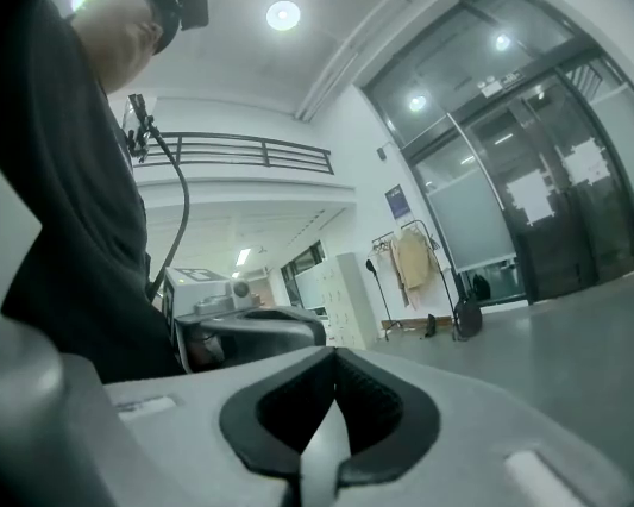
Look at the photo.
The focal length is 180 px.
Estimate how far the spot at pixel (389, 286) lies from the spot at pixel (493, 305) in the physical scene. [m] A rough figure will do. Tell me briefly. It's about 1.5 meters.
Estimate how far the spot at pixel (327, 185) lies from the spot at pixel (239, 173) in the physical scene. [m] A rough figure will do. Tell me briefly. It's about 1.3 meters.
Estimate how far the spot at pixel (317, 267) lies from the spot at pixel (371, 332) in the physical scene. [m] A rough figure will do. Tell me briefly. It's about 1.6 meters.
Depth-wise, how much farther is the spot at pixel (389, 286) than the spot at pixel (239, 173)? [m] A rough figure will do. Tell me briefly. 0.7 meters, approximately.
Is the spot at pixel (317, 267) or the spot at pixel (327, 185) the nearer one? Tell me briefly. The nearer one is the spot at pixel (327, 185).
Answer this for the image: the spot at pixel (493, 305) closer to the camera than the spot at pixel (237, 245)? Answer yes or no. Yes
Please report the distance between the lens and the spot at pixel (371, 332). [m] A rough figure will do. Tell me briefly. Depth: 2.9 meters.
